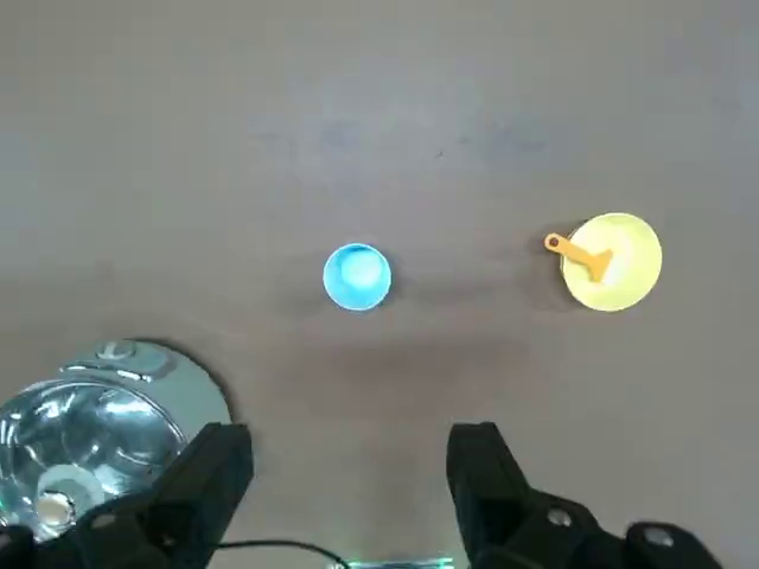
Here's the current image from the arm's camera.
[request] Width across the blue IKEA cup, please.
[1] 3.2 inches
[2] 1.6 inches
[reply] 1
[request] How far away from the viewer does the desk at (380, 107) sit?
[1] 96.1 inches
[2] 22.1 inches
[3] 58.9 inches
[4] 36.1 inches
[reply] 2
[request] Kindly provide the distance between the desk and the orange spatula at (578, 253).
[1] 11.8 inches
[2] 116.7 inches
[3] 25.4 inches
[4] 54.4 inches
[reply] 1
